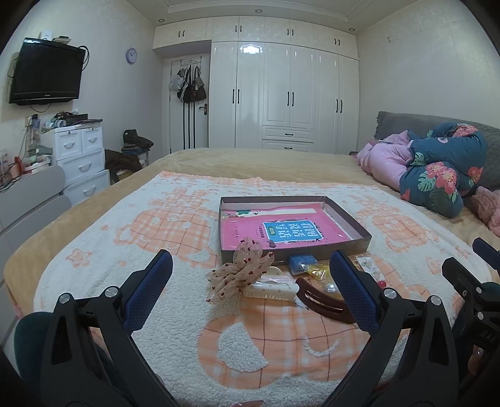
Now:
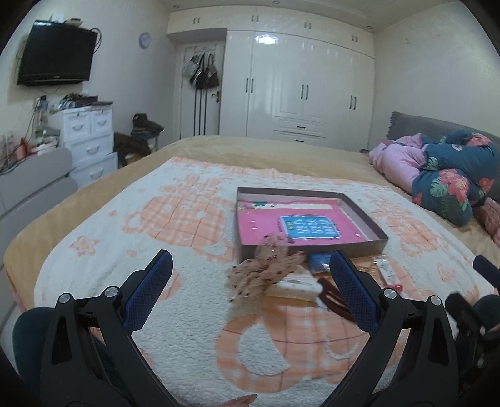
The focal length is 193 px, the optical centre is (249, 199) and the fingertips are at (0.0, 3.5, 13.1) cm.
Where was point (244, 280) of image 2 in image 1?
[221, 282]
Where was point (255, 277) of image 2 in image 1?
[231, 279]
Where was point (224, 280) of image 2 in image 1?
[206, 284]
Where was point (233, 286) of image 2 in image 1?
[212, 288]
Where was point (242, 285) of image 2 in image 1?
[219, 287]
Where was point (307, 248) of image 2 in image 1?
[287, 251]
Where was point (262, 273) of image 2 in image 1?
[237, 275]
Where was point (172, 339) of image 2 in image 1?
[158, 338]
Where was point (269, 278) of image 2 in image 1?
[244, 279]
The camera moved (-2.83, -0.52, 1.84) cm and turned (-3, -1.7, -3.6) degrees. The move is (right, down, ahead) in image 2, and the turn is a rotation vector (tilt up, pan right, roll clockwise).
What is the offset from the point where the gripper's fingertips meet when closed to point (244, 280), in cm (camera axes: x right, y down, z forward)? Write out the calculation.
Match in image 1: (221, 282)
Lens distortion: too large to triangulate
Depth ≈ 21.4 cm
Right of the camera ≈ -0.6 cm
Down from the camera ≈ 9.5 cm
Offset = (right, down, depth) - fingertips = (-0.6, 9.5, 21.4) - (0.0, 3.5, 13.1) = (-0.6, 6.0, 8.3) cm
Between the fingers? no
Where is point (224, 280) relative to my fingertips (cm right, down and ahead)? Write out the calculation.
Match in image 1: (206, 284)
Lens distortion: too large to triangulate
Depth ≈ 25.1 cm
Right of the camera ≈ -3.5 cm
Down from the camera ≈ 11.3 cm
Offset = (right, down, depth) - fingertips = (-3.5, 11.3, 25.1) - (0.0, 3.5, 13.1) = (-3.5, 7.8, 12.0) cm
Between the fingers? no
